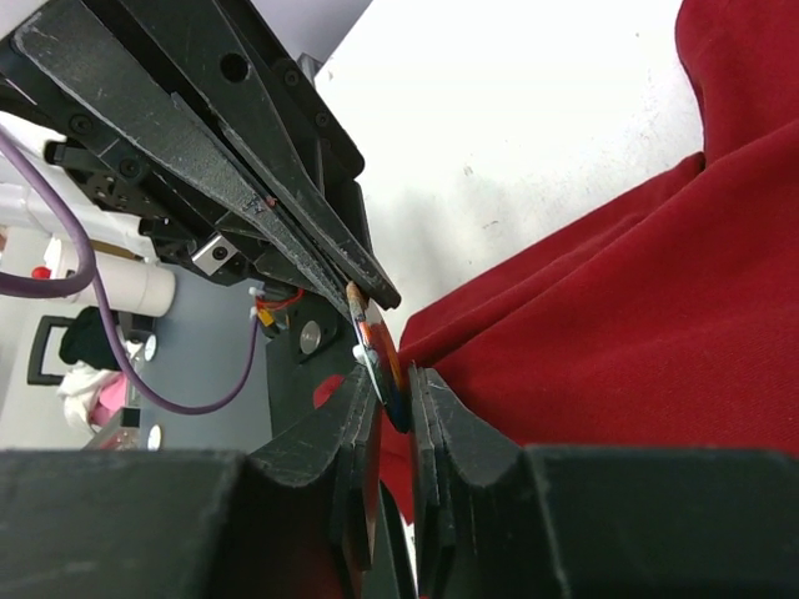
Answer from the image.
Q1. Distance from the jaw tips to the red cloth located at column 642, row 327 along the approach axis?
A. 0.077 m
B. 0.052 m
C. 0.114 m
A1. B. 0.052 m

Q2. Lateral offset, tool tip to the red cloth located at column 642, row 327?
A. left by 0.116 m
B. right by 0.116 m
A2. B. right by 0.116 m

